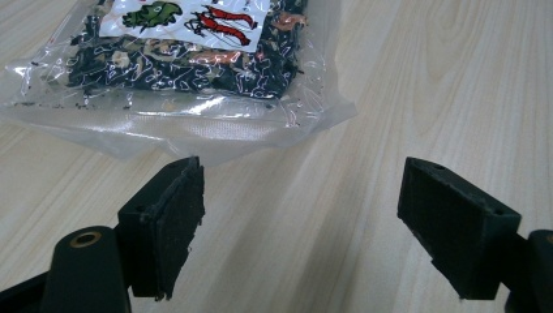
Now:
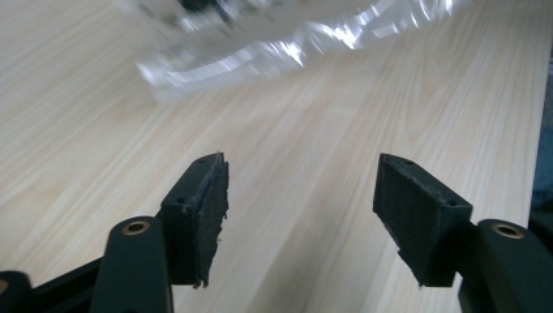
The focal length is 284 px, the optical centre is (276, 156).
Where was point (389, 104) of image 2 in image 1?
[393, 94]
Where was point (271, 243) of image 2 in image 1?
[270, 272]
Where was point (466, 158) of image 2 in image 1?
[483, 153]
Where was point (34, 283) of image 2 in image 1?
out of view
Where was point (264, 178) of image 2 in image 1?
[255, 191]
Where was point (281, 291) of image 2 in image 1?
out of view
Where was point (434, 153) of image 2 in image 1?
[449, 149]
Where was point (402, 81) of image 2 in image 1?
[405, 66]
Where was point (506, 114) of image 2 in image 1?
[522, 99]
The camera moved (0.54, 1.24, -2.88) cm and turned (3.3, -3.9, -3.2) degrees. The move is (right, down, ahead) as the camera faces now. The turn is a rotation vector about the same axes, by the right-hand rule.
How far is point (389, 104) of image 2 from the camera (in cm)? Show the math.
In image 1: (393, 94)
Lens distortion: small
Corrected for the turn = (393, 94) rotated by (-3.3, 3.9, 3.2) degrees = (418, 117)
Parallax in x = 418 - 389 = 29 px
Pixels from centre = 418 - 276 = 142 px
Depth = (focal length × move right - pixels from centre × move ahead) / parallax = (284 × 0.54 - 142 × (-2.88)) / 29 = (153.36 - (-408.96)) / 29 = 562.32 / 29 = 19.4 cm
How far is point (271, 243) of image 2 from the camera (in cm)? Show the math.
In image 1: (270, 272)
Lens distortion: small
Corrected for the turn = (270, 272) rotated by (-3.3, 3.9, 3.2) degrees = (282, 292)
Parallax in y = 292 - 243 = 49 px
Pixels from centre = 292 - 156 = 136 px
Depth = (focal length × move down - pixels from centre × move ahead) / parallax = (284 × 1.24 - 136 × (-2.88)) / 49 = (352.16 - (-391.68)) / 49 = 743.84 / 49 = 15.2 cm
